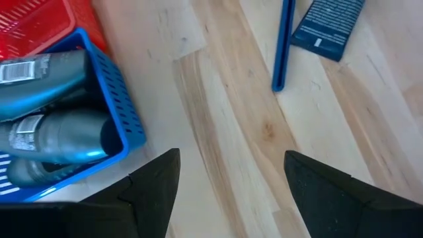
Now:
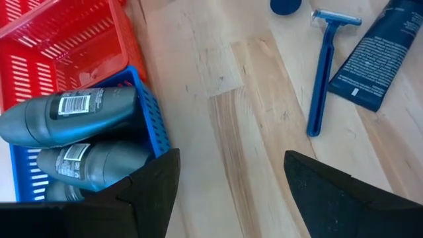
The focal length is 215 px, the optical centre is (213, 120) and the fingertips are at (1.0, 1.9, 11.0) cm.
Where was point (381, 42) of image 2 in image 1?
out of view
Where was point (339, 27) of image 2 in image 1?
out of view
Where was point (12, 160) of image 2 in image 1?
out of view
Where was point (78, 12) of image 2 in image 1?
out of view
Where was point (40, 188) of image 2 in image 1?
[1, 168]
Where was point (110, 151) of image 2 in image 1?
[64, 120]
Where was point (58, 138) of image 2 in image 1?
[5, 109]
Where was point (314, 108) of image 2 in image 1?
[278, 63]
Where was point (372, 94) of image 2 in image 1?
[334, 43]
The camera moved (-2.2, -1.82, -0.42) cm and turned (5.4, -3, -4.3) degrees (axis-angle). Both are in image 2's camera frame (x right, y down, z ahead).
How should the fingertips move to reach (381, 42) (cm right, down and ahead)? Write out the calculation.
In image 1: out of view, so can't triangulate
Estimated depth ≈ 18.0 cm
Right of the camera ≈ 14.3 cm
Down from the camera ≈ -6.7 cm
From the fingertips = (right, down, depth) - fingertips = (14.3, -6.7, 18.0) - (1.0, 1.9, 11.0) = (13.3, -8.6, 7.0) cm
If I closed now, would that point be between the fingertips? no
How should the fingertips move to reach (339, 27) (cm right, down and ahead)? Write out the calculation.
In image 1: out of view, so can't triangulate
Estimated depth ≈ 21.0 cm
Right of the camera ≈ 12.5 cm
Down from the camera ≈ -9.3 cm
From the fingertips = (right, down, depth) - fingertips = (12.5, -9.3, 21.0) - (1.0, 1.9, 11.0) = (11.5, -11.2, 10.0) cm
If I closed now, would that point be between the fingertips? no
